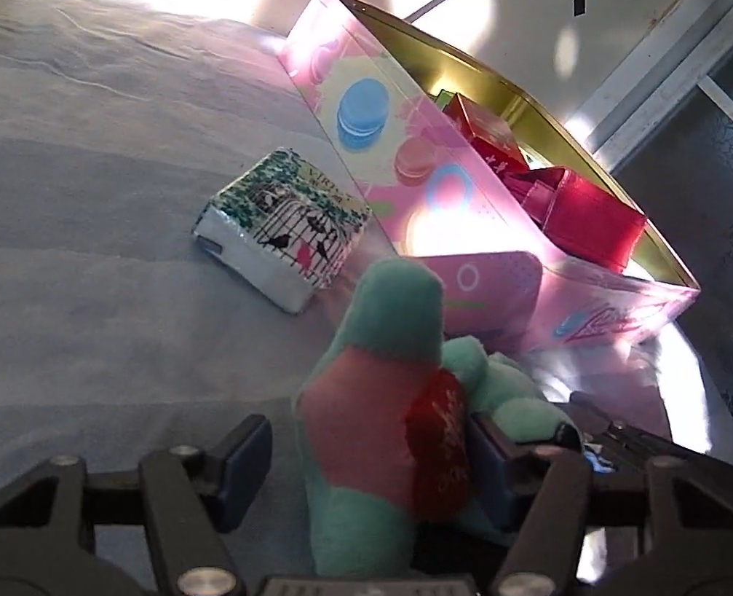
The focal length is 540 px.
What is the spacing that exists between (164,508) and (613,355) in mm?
374

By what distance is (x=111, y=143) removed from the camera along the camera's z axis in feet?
0.709

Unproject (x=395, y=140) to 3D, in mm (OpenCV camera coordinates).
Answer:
(16, -88, 294)

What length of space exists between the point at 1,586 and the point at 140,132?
0.223 metres

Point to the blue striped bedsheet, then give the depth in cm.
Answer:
[14, 233], 15.7 cm

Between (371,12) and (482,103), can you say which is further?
(482,103)

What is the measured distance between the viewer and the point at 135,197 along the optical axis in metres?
0.204

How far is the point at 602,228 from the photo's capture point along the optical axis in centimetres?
34.4

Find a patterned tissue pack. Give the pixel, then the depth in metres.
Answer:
[284,225], 0.209 metres

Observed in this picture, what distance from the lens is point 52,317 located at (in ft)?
0.489

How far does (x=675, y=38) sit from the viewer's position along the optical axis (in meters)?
0.611

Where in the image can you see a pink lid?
(489,284)

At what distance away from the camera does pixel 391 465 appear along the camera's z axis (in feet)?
0.427

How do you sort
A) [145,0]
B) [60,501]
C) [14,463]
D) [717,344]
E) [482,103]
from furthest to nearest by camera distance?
[717,344], [482,103], [145,0], [14,463], [60,501]

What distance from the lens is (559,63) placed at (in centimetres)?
63.6

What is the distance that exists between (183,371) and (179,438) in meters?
0.025

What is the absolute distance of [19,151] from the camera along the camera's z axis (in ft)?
0.590

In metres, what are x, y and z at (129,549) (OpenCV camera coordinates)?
(-0.061, 0.065, 0.120)

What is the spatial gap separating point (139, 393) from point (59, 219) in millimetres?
74

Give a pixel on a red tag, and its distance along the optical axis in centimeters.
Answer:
(438, 452), 12.9 centimeters

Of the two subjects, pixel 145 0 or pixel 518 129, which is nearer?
pixel 145 0
